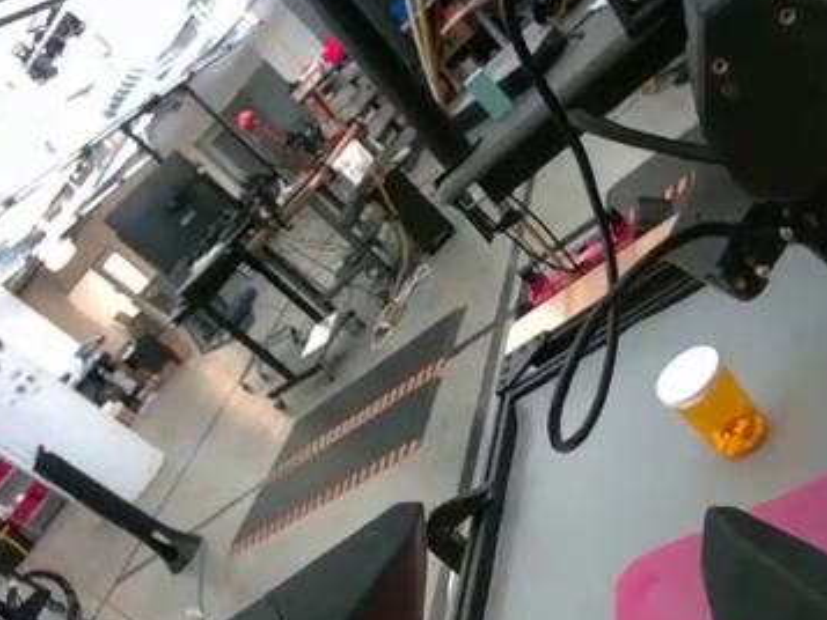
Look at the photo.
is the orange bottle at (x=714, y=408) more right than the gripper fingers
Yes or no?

yes

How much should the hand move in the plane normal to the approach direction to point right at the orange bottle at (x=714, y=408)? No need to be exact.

12 cm right, then 10 cm down

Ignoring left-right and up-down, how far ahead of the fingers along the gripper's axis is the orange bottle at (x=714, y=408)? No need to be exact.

34 cm

